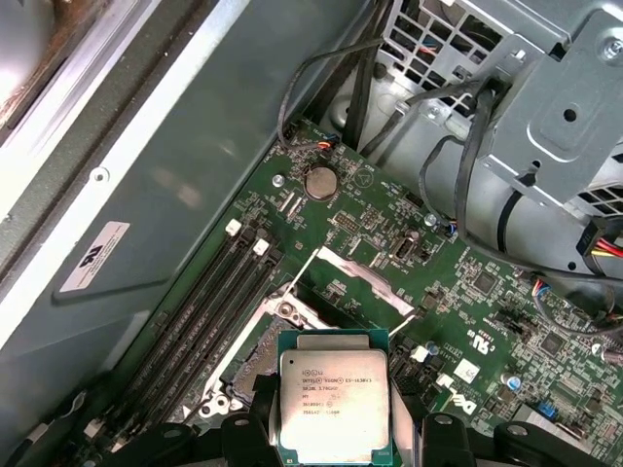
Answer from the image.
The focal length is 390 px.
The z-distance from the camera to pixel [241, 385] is 24 cm.
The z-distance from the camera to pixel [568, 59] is 17 cm.
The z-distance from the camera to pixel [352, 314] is 25 cm.
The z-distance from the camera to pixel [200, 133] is 15 cm.
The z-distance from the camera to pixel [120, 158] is 10 cm.
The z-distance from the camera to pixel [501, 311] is 25 cm.
